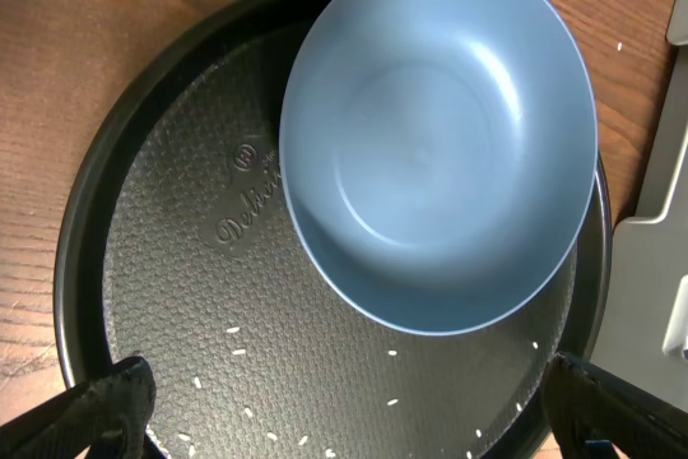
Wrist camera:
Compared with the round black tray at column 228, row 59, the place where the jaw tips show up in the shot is lower.
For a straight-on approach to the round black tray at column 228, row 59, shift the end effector 63 millimetres to the left and 58 millimetres up.
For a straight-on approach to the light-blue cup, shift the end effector 58 millimetres to the right and 2 millimetres up.
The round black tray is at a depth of 215 millimetres.
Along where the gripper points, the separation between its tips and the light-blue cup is 193 millimetres.
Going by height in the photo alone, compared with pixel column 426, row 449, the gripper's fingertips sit higher.
